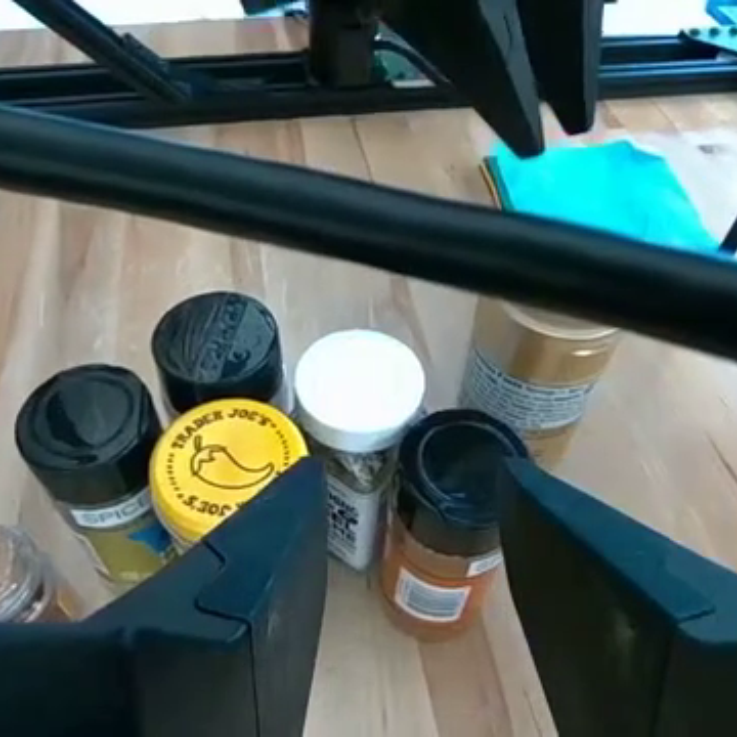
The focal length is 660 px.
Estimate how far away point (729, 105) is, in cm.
57.0
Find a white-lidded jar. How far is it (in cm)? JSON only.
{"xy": [361, 389], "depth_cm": 22.3}
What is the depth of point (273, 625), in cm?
6.5
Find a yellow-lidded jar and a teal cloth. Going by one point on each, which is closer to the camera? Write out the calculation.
Yellow-lidded jar: at (228, 467), depth ≈ 20.1 cm
Teal cloth: at (598, 185), depth ≈ 46.1 cm
Compare the depths: 20.1 < 46.1
Answer: yellow-lidded jar
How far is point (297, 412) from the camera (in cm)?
22.5
